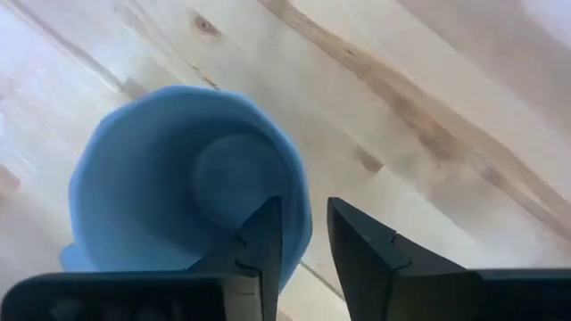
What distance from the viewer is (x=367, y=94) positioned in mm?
195

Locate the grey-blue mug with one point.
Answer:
(178,178)

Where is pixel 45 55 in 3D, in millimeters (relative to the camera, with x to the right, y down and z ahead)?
(-172, -76, 207)

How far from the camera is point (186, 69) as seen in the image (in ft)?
0.661

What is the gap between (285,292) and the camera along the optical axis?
20.3 cm

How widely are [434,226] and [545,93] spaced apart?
0.113 metres

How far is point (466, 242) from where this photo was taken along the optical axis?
0.194 metres

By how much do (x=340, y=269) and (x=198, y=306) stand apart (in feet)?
0.212

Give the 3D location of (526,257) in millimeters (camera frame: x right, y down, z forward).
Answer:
(164, 65, 192)

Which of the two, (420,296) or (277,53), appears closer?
(420,296)

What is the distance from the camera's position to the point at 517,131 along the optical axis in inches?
7.46

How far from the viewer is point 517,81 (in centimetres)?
18.8

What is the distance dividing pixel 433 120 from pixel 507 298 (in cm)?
17.8

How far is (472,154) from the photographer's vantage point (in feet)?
0.629

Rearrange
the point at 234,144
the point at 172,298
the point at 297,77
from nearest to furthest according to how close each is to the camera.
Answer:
the point at 172,298, the point at 234,144, the point at 297,77

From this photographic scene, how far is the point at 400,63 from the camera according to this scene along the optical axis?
7.59 inches

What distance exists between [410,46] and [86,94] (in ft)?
0.750

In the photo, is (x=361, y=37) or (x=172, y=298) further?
(x=361, y=37)
